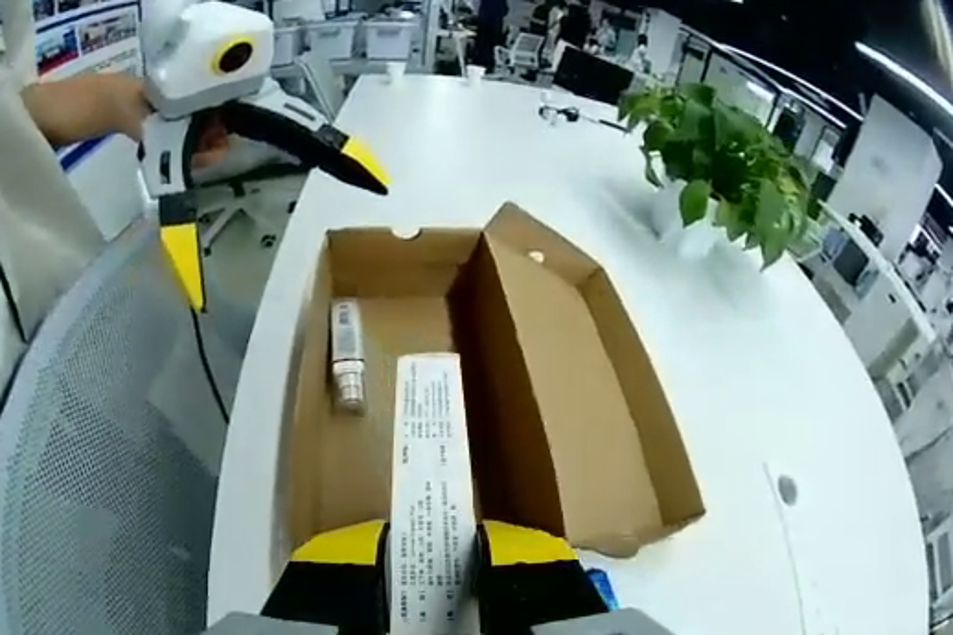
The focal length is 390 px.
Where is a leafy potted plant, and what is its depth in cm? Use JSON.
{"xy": [740, 181], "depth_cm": 38.9}
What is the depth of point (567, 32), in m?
3.931
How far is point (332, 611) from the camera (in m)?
0.063
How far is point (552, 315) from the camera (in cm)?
34.2
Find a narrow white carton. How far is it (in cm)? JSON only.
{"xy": [435, 527], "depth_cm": 11.3}
